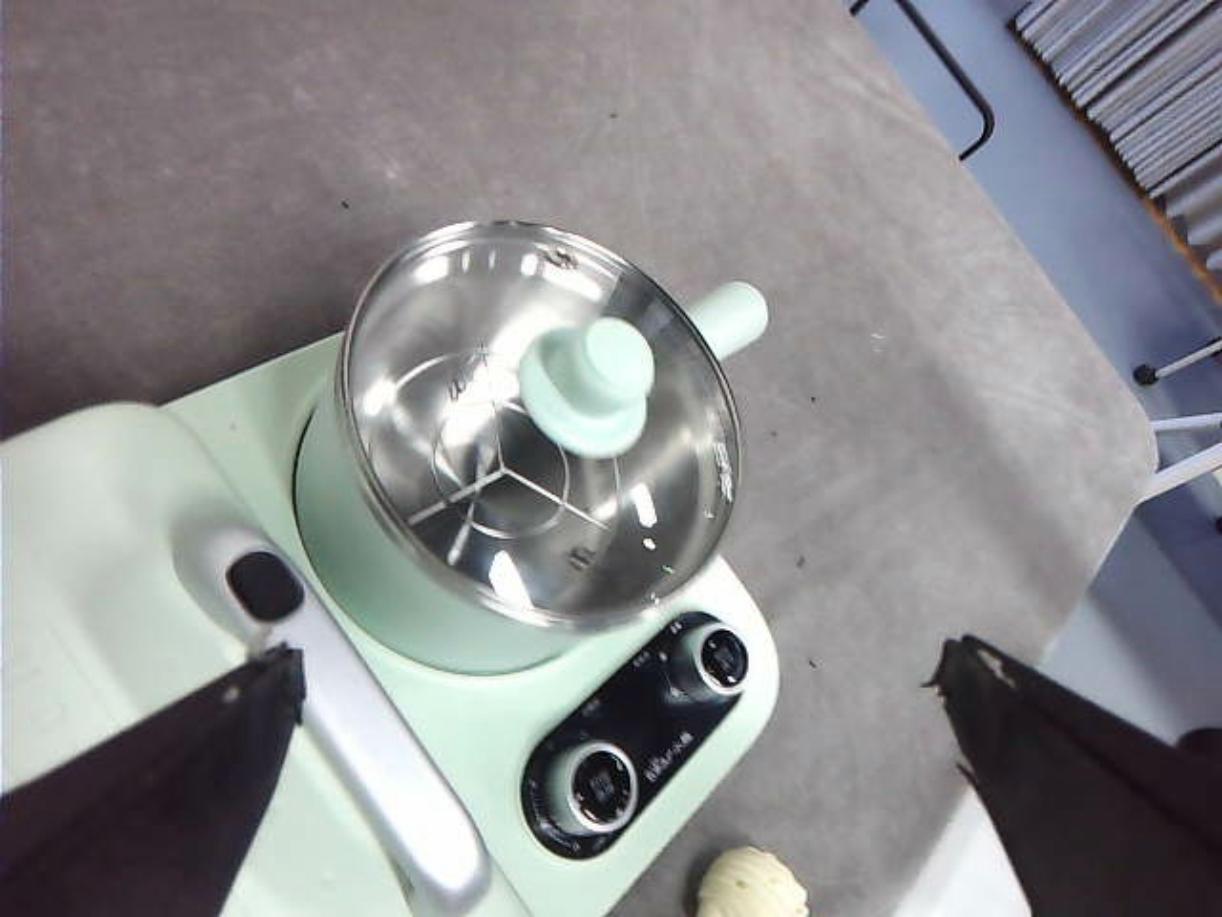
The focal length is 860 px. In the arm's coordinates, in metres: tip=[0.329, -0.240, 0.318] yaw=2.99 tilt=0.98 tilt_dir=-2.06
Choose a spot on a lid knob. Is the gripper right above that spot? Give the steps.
Lid knob: at (583, 377)
Where the gripper would land: (371, 833)
Error right in the image ≈ 0.034 m
Error up in the image ≈ 0.130 m
Image right, in the arm's axes = (cos(yaw), sin(yaw)) = (cos(2.99), sin(2.99)) = (-0.989, 0.151)
Image up, in the arm's axes = (-sin(yaw), cos(yaw)) = (-0.151, -0.989)
Move = error right × image right + error up × image up = 0.034 × (-0.989, 0.151) + 0.130 × (-0.151, -0.989) = (-0.053, -0.123) m
Goal = tip + move = (0.329, -0.240) + (-0.053, -0.123) = (0.276, -0.363) m
Distance to move = √((-0.053)² + (-0.123)²) = 0.134 m
Lined up (within 0.02 m)? 0.134 ≥ 0.02, so no
